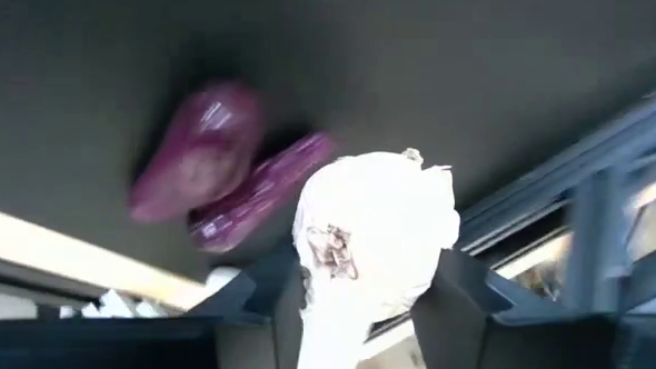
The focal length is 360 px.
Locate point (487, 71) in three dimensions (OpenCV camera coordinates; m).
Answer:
(0.063, -0.044, 0.140)

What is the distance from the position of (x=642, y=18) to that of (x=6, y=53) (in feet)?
0.725

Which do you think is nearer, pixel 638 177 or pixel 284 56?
pixel 284 56

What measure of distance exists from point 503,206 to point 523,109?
63mm

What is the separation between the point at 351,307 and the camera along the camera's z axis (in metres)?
0.082

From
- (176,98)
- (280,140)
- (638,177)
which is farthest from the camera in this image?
(638,177)

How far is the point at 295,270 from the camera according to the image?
0.078 metres

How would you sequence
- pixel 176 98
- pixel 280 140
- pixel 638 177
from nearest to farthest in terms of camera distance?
pixel 176 98 < pixel 280 140 < pixel 638 177

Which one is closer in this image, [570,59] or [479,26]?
[479,26]

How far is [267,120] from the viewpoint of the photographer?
12.4 cm

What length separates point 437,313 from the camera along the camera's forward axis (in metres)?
0.081

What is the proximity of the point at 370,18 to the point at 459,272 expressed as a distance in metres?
0.079

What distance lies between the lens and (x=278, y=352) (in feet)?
0.212

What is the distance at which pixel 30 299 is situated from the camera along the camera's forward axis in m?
0.150

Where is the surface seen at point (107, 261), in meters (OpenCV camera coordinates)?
(-0.092, 0.032, 0.149)

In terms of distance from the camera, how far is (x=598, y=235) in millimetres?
178

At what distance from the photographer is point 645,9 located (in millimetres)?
145

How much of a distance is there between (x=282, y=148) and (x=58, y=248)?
0.093m

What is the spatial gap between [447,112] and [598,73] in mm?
79

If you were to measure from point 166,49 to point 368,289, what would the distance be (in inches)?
3.23

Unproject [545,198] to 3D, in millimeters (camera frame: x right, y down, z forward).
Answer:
(120, 8, 195)

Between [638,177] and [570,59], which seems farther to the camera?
[638,177]

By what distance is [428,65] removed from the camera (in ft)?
0.423
